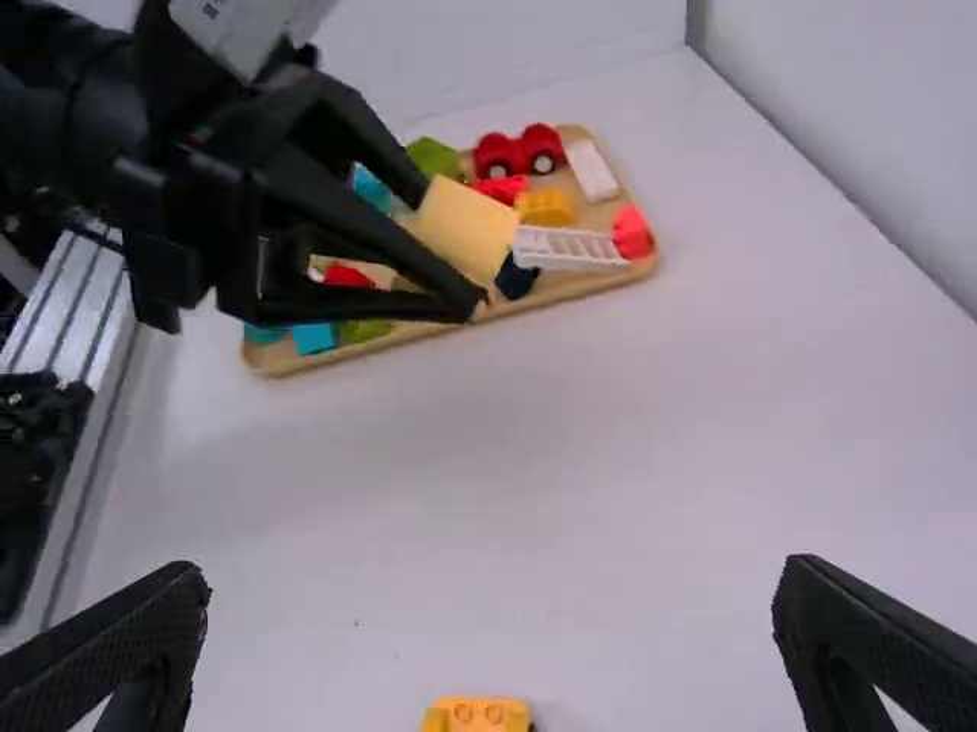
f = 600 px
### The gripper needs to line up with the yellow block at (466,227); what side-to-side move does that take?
left 9 millimeters

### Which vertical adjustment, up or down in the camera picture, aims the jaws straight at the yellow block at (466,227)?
up

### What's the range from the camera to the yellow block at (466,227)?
around 199 millimeters

